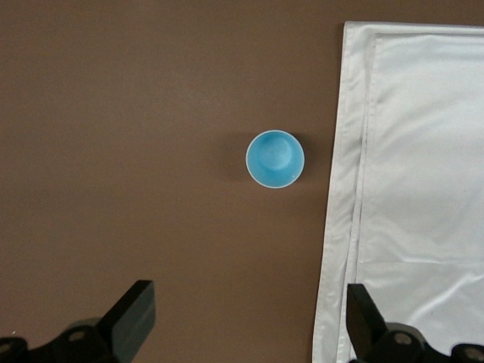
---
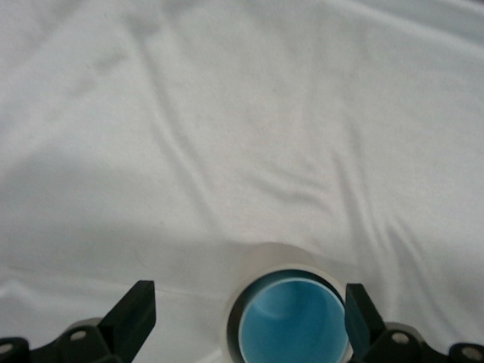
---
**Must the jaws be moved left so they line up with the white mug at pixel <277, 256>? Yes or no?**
No.

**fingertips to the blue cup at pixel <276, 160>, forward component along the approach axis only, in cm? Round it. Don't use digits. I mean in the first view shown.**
Thirty-five centimetres.

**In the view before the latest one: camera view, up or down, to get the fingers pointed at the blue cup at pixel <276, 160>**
Up.

